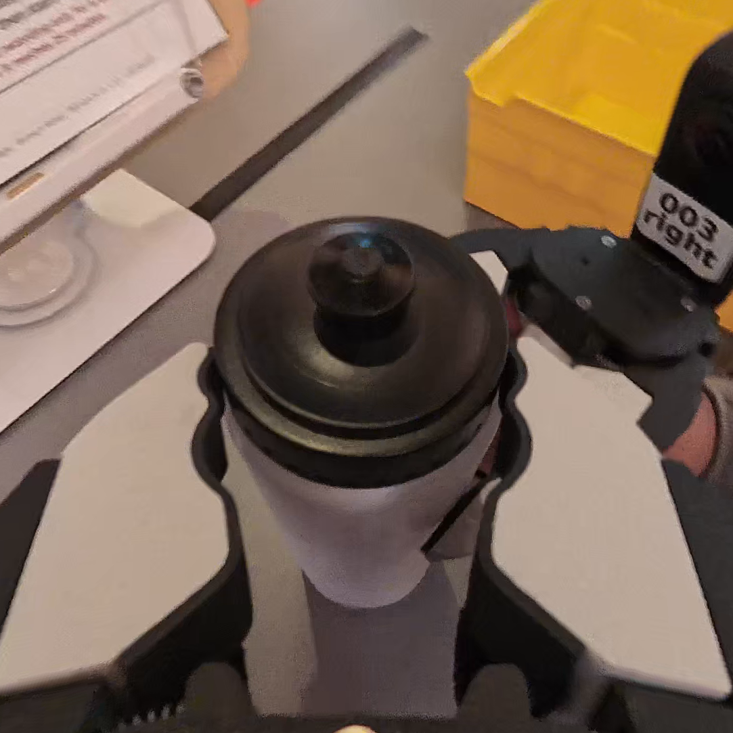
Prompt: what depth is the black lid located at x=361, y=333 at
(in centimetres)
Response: It's 10.7cm away.

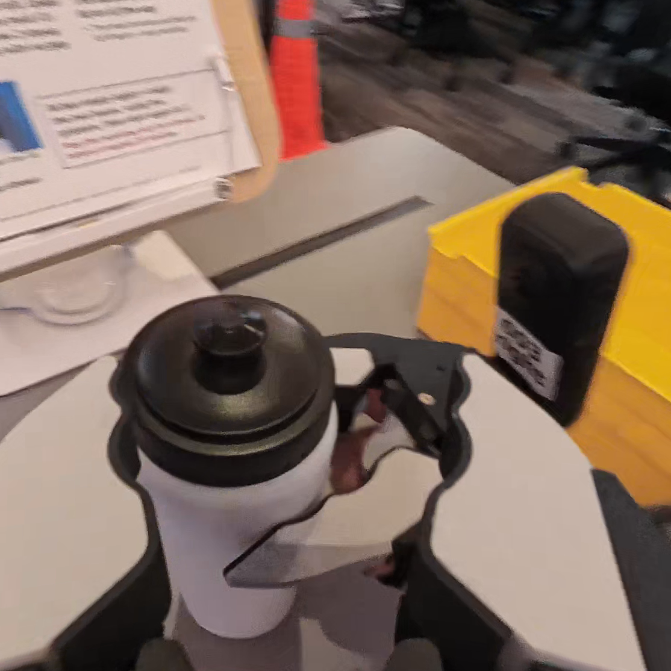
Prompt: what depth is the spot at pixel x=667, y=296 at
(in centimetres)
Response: It's 48.1cm away.

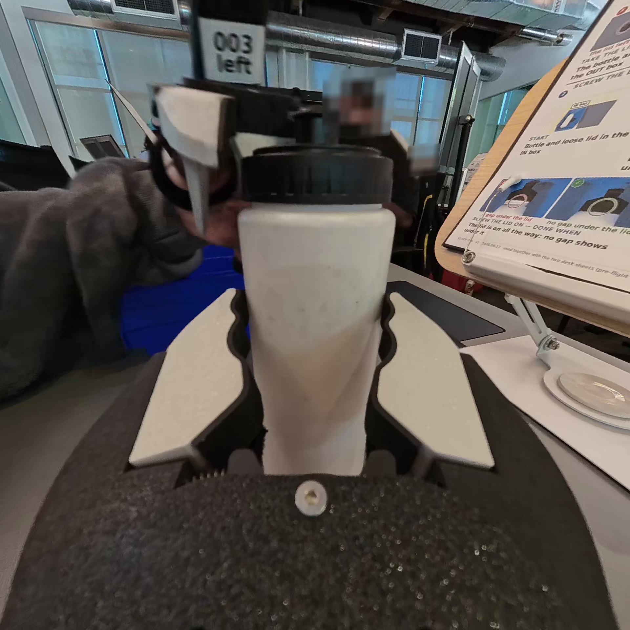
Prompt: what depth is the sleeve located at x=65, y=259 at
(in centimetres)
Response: It's 25.4cm away.

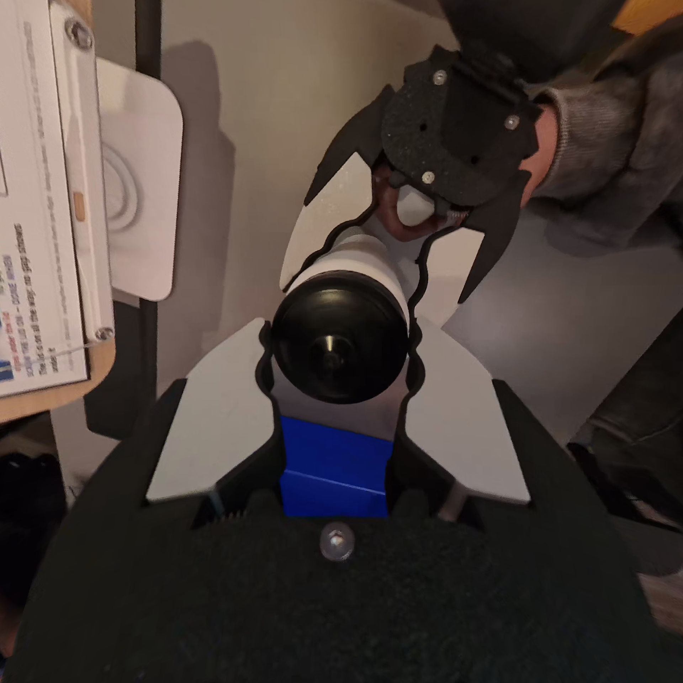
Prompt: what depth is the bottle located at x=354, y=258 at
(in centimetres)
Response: It's 14.6cm away.

